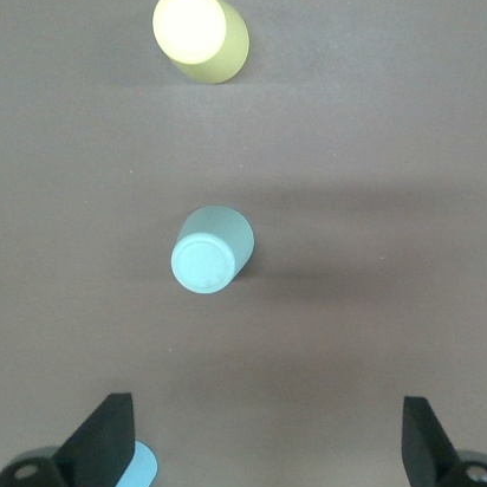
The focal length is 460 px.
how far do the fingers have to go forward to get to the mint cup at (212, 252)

9.3 inches

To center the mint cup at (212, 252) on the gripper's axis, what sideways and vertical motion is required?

left by 2.6 inches, up by 0.9 inches

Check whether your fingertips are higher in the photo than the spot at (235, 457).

yes

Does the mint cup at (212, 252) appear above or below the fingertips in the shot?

above

